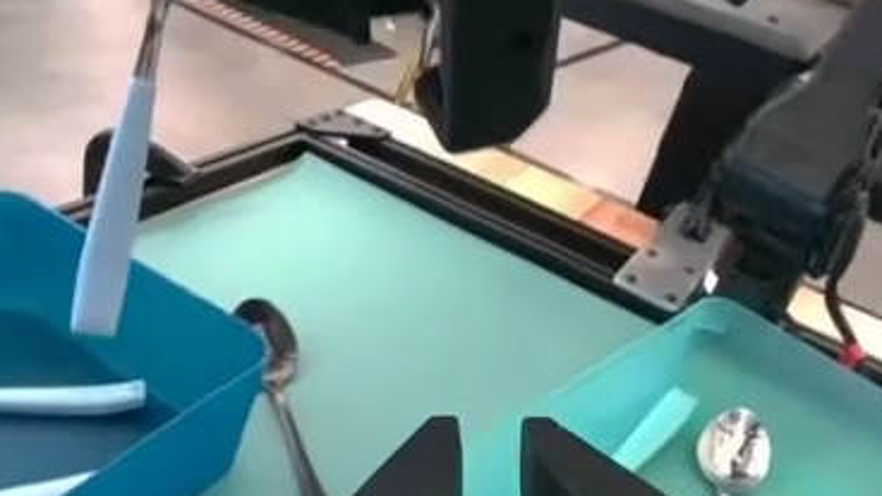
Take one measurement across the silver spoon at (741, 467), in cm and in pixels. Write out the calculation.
Real size ~ 3.8 cm
Edges: (704, 473), (770, 464)
Apparent size = sqrt((770 - 704)**2 + (473 - 464)**2) = 67 px
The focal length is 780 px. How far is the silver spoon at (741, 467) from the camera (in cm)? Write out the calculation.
Depth = focal length * real size / apparent size = 780 * 3.8 / 67 = 44.2 cm
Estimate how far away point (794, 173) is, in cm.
45.7
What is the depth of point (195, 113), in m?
2.70
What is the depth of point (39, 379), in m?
0.38
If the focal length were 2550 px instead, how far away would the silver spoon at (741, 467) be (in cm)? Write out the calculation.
Depth = focal length * real size / apparent size = 2550 * 3.8 / 67 = 144.6 cm
